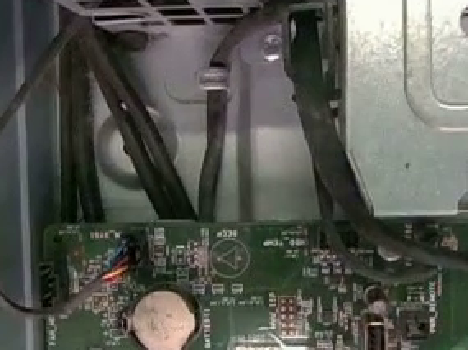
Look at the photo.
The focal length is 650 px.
the round coin battery at (165, 321) est. width (m):
0.020
viewer distance to the round coin battery at (165, 321) (m):
0.200
